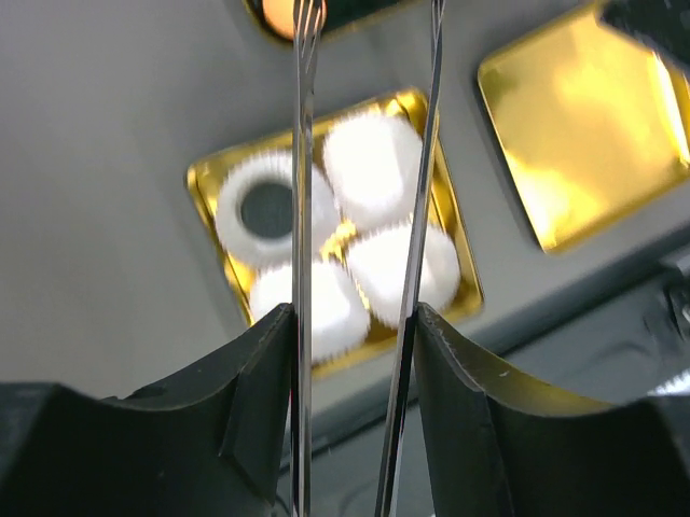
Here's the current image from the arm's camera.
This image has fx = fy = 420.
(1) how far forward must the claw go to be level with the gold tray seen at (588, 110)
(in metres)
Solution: That'd be 0.249 metres.
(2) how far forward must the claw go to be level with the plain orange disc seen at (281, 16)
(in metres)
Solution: That'd be 0.234 metres.
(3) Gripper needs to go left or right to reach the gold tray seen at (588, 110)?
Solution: Right, judging by the image.
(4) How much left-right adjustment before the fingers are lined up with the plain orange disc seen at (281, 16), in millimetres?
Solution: I'd say 51 millimetres to the left.
